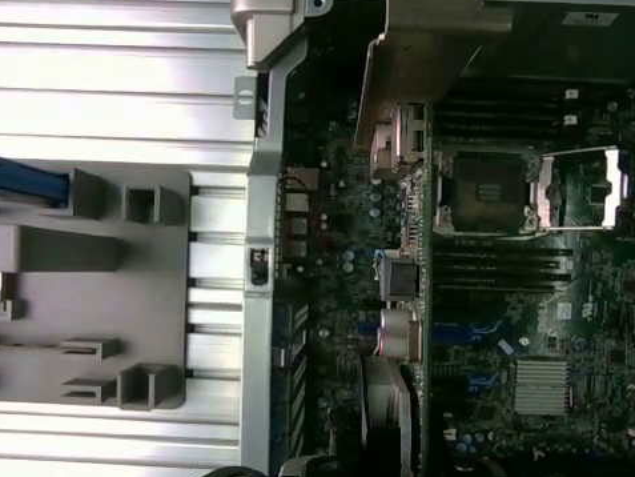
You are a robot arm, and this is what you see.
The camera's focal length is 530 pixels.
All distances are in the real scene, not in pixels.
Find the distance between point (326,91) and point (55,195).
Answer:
8.9 inches
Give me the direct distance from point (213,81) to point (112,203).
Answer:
5.4 inches
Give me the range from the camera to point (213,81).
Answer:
18.4 inches
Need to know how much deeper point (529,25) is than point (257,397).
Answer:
1.8 inches
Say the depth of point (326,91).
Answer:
17.3 inches
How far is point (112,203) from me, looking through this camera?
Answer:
18.4 inches
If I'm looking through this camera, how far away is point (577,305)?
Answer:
16.2 inches
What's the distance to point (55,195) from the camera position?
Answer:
16.4 inches
